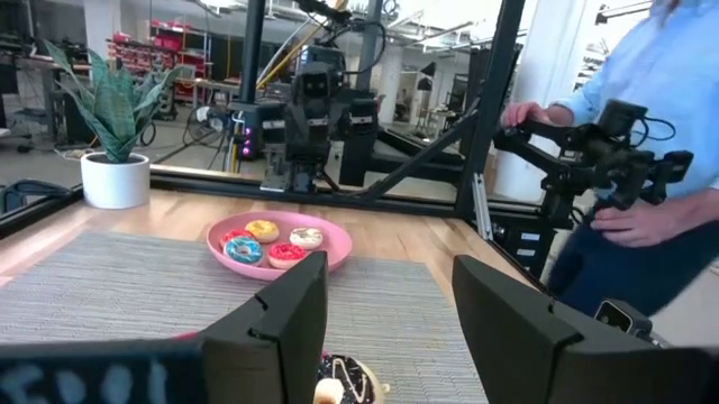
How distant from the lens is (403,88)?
3.84 m

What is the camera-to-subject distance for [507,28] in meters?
0.68

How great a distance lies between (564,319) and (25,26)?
15.325ft

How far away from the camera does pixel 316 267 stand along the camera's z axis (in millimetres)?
95

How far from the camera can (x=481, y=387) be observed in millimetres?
348

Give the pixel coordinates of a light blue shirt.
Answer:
[663,101]

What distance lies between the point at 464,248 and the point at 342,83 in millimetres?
362

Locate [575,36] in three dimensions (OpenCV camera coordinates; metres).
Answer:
(1.192, -0.951, 2.014)

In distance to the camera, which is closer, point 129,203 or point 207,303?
point 207,303

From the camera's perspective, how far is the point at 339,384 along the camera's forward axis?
239 mm

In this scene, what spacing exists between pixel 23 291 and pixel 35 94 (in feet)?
13.72

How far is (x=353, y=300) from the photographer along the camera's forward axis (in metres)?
0.46

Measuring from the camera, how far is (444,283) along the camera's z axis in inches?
21.14

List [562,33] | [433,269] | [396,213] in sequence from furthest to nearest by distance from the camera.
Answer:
[562,33] → [396,213] → [433,269]

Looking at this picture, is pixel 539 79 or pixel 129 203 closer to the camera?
pixel 129 203

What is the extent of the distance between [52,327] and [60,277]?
0.10 metres

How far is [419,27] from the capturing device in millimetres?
3735

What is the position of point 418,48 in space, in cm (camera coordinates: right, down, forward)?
(58.7, -165.9, 381.6)
